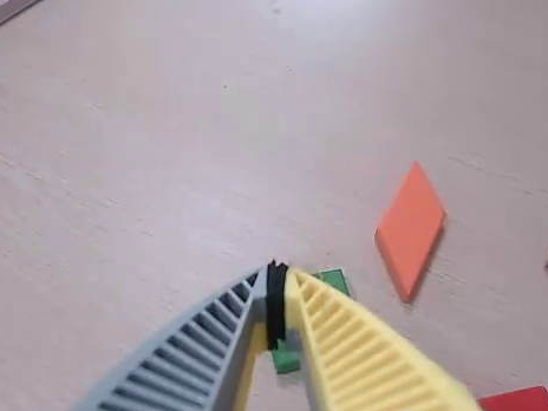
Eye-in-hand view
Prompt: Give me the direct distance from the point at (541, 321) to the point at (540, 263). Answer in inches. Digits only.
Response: 1.1

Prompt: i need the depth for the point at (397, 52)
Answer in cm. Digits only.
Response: 32.0

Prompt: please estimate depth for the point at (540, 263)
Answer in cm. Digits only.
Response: 24.2

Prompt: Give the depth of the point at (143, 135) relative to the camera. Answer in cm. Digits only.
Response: 27.6

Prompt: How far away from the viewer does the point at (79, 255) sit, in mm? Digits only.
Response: 236

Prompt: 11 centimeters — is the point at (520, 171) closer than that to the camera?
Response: Nope.

